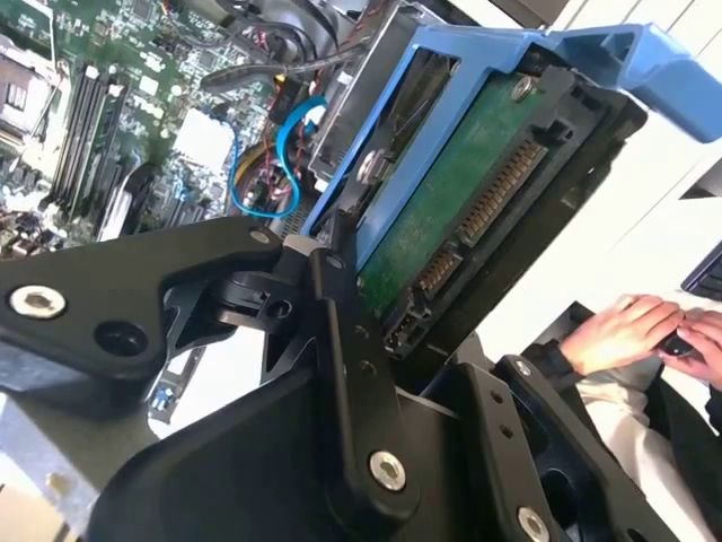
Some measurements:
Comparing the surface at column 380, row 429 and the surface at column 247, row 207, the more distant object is the surface at column 247, row 207.
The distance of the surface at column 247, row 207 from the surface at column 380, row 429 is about 37.6 cm.
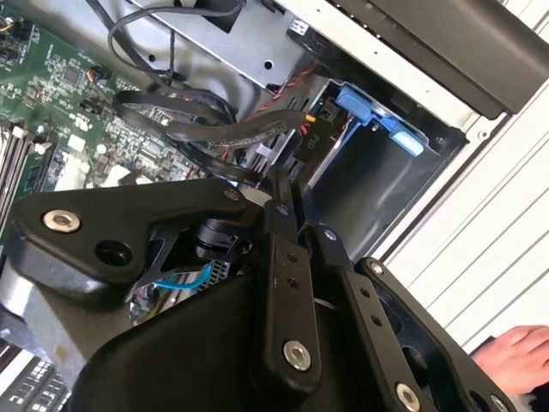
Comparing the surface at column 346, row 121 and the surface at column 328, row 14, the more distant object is the surface at column 346, row 121.
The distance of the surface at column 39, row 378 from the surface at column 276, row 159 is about 34.7 cm.
